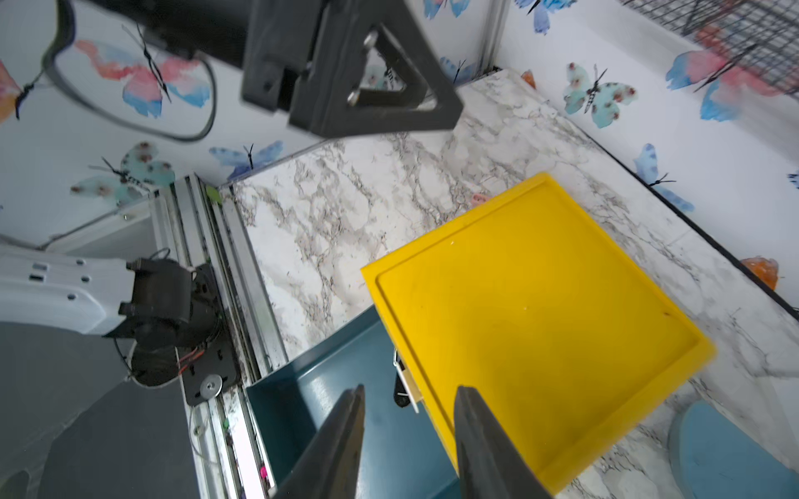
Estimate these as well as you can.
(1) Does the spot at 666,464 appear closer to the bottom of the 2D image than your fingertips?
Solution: yes
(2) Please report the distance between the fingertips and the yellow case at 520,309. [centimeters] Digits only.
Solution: 15.5
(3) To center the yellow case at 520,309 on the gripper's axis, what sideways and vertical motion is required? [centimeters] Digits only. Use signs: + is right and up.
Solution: [9.2, -5.1]
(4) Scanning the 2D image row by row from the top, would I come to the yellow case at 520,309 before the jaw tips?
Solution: yes
